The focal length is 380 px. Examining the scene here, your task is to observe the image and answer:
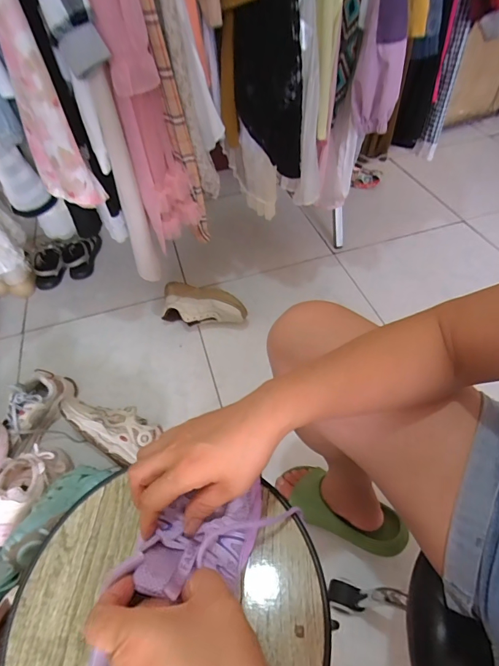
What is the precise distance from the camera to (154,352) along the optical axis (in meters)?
1.043

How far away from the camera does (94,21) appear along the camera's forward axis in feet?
1.853

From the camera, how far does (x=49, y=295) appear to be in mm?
1192

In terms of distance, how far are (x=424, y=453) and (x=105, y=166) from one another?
0.747 metres

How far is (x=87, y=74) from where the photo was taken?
611mm

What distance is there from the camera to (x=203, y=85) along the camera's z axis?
707mm

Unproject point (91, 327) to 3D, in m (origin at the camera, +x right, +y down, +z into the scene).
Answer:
(-0.452, -0.016, 1.098)

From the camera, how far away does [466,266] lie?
117.0 centimetres

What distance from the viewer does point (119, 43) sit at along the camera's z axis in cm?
60.2

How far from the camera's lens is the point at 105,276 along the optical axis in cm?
116.7

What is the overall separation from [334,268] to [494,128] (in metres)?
1.132

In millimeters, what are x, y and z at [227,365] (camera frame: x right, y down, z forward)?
(-57, 85, 999)

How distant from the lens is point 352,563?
690 mm

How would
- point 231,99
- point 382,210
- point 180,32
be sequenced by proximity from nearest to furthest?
point 180,32
point 231,99
point 382,210

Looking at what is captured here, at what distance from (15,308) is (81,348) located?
288 millimetres

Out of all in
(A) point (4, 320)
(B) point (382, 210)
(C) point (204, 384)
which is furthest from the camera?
(B) point (382, 210)

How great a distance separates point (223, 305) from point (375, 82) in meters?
0.588

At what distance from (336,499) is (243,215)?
0.841m

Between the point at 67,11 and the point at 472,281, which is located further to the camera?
the point at 472,281

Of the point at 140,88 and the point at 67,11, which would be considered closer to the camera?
the point at 67,11

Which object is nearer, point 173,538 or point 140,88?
point 173,538

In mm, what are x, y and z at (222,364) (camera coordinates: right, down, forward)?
(-71, 80, 1004)

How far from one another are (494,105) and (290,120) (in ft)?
4.935
